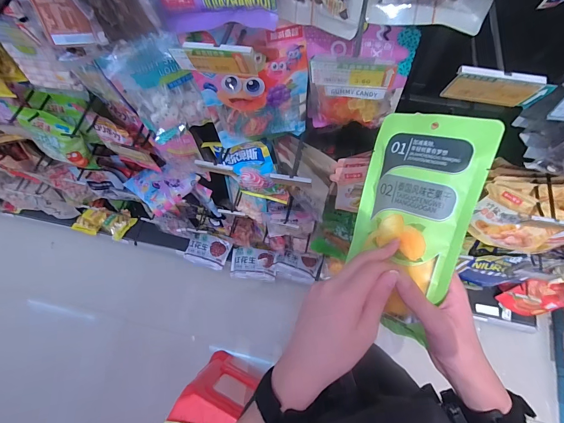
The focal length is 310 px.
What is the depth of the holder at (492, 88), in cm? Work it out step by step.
Opposite edges: (449, 83), (543, 96)
Actual size ≈ 9.7 cm
Size in pixels = √((543 - 449)² + (96 - 83)²) = 95 px
Distance = focal length × actual size / size in pixels = 310 × 9.7 / 95 = 31.7 cm
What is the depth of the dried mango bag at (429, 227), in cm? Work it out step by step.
Opposite edges: (463, 116), (387, 328)
Actual size ≈ 25.4 cm
Size in pixels = √((463 - 387)² + (328 - 116)²) = 225 px
Distance = focal length × actual size / size in pixels = 310 × 25.4 / 225 = 35.0 cm
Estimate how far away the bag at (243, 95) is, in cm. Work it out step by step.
Opposite edges: (179, 38), (305, 38)
Actual size ≈ 20.5 cm
Size in pixels = 305 - 179 = 126 px
Distance = focal length × actual size / size in pixels = 310 × 20.5 / 126 = 50.4 cm
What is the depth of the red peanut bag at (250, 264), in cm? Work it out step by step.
Opposite edges: (230, 265), (274, 265)
Actual size ≈ 19.7 cm
Size in pixels = 274 - 230 = 44 px
Distance = focal length × actual size / size in pixels = 310 × 19.7 / 44 = 138.8 cm
